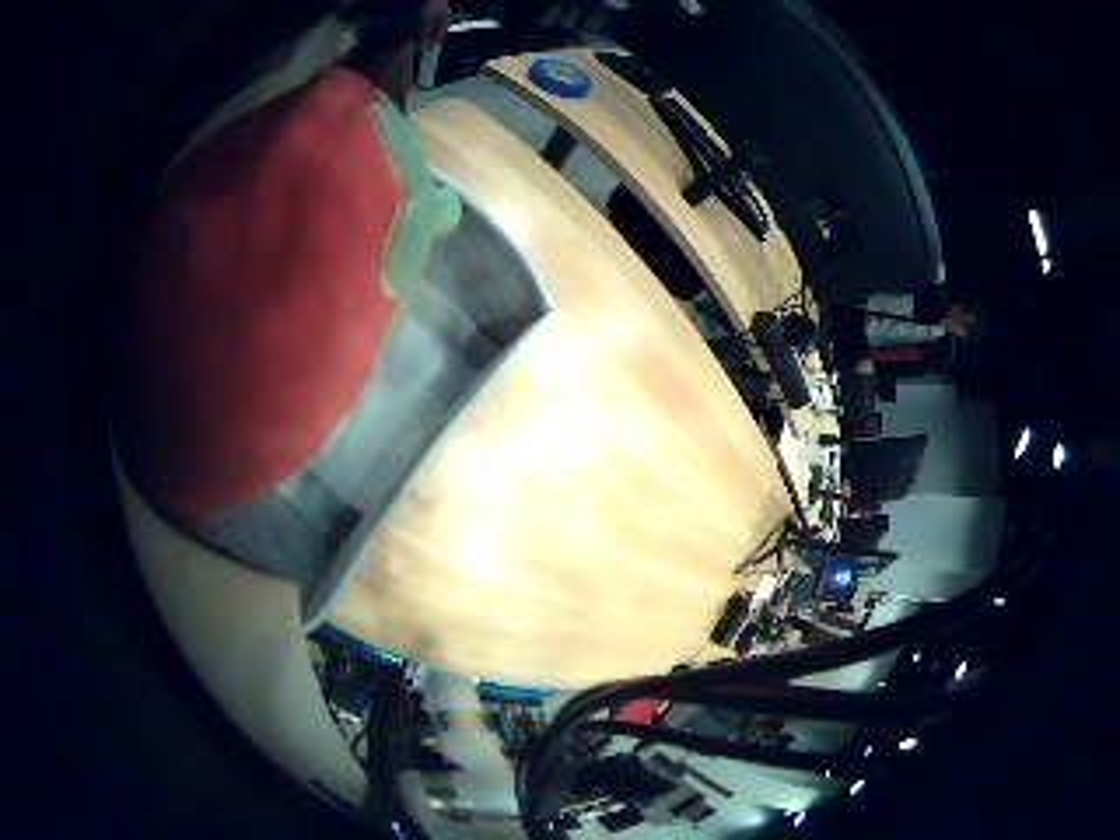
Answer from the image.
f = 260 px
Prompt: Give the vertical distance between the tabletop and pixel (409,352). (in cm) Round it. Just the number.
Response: 5

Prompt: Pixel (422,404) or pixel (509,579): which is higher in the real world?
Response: pixel (422,404)

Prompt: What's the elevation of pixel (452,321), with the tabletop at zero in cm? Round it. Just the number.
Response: 5

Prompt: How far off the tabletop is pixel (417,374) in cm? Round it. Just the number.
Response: 5

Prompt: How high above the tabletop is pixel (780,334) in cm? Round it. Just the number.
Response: 12

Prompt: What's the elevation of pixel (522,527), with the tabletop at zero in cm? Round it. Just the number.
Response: 0

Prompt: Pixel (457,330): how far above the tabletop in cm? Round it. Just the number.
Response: 5

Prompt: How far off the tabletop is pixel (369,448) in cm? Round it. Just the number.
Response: 4

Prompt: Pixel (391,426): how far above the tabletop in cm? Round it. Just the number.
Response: 5

